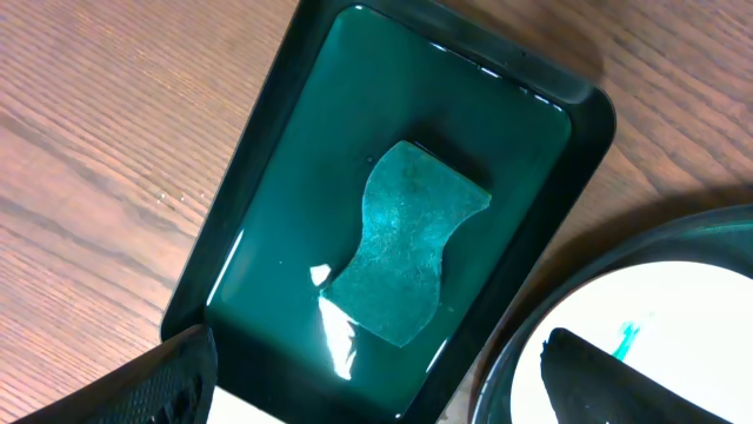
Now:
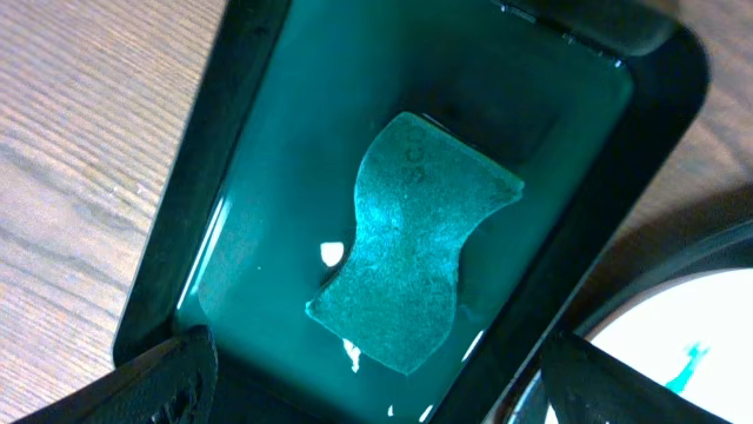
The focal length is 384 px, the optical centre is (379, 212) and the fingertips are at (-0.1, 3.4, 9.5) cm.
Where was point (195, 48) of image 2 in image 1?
[239, 87]
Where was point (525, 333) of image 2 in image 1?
[493, 313]
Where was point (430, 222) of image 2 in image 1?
[420, 223]
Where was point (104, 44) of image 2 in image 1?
[165, 81]
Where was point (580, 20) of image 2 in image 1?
[531, 79]
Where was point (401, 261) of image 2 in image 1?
[397, 254]
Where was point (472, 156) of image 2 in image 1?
[453, 174]
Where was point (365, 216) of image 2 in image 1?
[370, 219]
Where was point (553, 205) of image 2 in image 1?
[514, 213]
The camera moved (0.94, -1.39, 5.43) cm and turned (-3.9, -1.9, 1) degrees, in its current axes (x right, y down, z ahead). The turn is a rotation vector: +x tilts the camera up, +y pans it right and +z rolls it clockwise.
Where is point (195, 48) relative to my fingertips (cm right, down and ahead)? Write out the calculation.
Same point in image 1: (239, 87)
Lens distortion: small
Without the rotation = (239, 87) rotated by (3.9, 1.9, -1) degrees = (248, 61)
Shift in x = 248 − 195 = 53 px
Pixels from centre = 248 − 379 = -131 px
Depth = (focal length × move right − pixels from centre × move ahead) / shift = (384 × 0.94 − (-131) × 5.43) / 53 = (360.96 − (-711.33)) / 53 = 1072.29 / 53 = 20.2 cm
Right of the camera = (x − centre x) × depth / focal length = (195 − 379) × 20.2 / 384 = -9.7 cm
Down from the camera = (y − centre y) × depth / focal length = (48 − 212) × 20.2 / 384 = -8.6 cm
Offset = (right, down, depth) − fingertips = (-9.7, -8.6, 20.2) − (-0.1, 3.4, 9.5) = (-9.6, -12.0, 10.7) cm
Between the fingers? no
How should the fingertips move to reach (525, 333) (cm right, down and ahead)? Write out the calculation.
Same point in image 1: (493, 313)
Lens distortion: small
Without the rotation = (493, 313) rotated by (3.9, 1.9, -1) degrees = (507, 284)
Shift in y = 284 − 333 = -49 px
Pixels from centre = 284 − 212 = 72 px
Depth = (focal length × move down − pixels from centre × move ahead) / shift = (384 × (-1.39) − 72 × 5.43) / (-49) = (-533.76 − 390.96) / (-49) = -924.72 / (-49) = 18.9 cm
Right of the camera = (x − centre x) × depth / focal length = (525 − 379) × 18.9 / 384 = 7.2 cm
Down from the camera = (y − centre y) × depth / focal length = (333 − 212) × 18.9 / 384 = 6.0 cm
Offset = (right, down, depth) − fingertips = (7.2, 6.0, 18.9) − (-0.1, 3.4, 9.5) = (7.3, 2.6, 9.4) cm
Between the fingers? no
